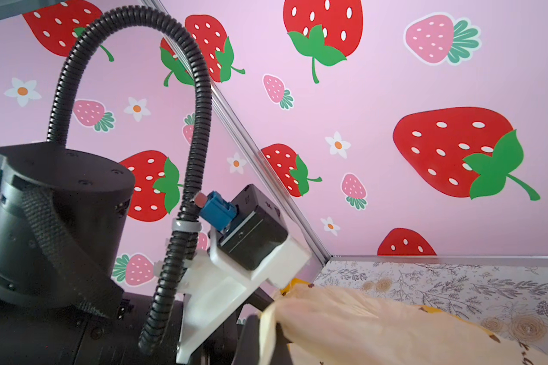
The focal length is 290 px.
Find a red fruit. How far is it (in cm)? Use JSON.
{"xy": [284, 160], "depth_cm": 82.2}
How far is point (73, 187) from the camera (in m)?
0.131
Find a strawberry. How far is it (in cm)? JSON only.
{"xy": [437, 138], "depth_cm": 50.1}
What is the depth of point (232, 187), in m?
0.842
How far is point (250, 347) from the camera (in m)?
0.076
